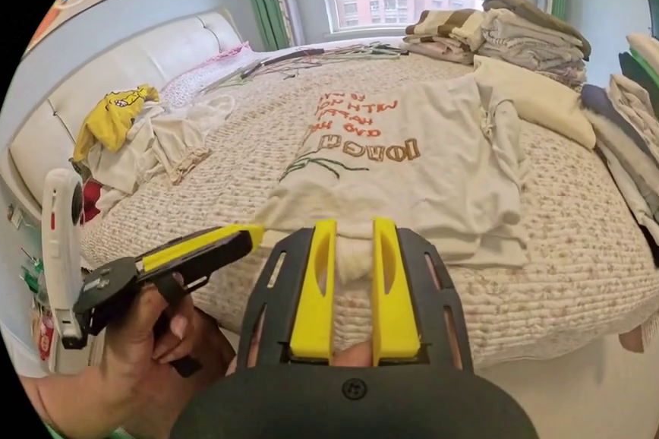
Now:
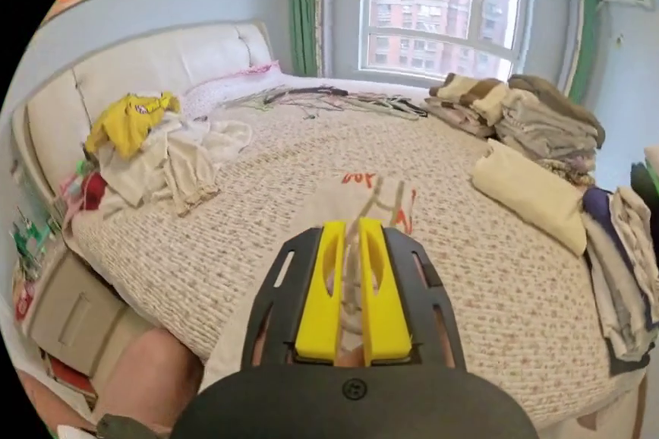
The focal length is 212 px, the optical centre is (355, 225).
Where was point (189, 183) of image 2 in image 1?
[179, 152]
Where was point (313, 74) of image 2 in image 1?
[285, 45]
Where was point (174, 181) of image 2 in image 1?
[164, 154]
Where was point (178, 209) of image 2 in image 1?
[172, 178]
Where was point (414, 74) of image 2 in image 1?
[389, 27]
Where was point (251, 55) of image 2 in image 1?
[220, 41]
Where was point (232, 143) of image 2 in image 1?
[217, 113]
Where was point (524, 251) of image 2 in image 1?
[535, 142]
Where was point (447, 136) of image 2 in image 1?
[432, 66]
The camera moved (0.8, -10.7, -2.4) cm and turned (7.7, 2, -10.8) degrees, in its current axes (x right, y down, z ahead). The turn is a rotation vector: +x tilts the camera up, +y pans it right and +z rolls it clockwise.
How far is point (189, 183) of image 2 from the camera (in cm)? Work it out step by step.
Same point in image 1: (179, 152)
Lens distortion: too large to triangulate
Depth by eye ≈ 47.0 cm
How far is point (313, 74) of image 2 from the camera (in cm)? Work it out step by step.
Same point in image 1: (285, 45)
Lens distortion: too large to triangulate
Depth by eye ≈ 224.5 cm
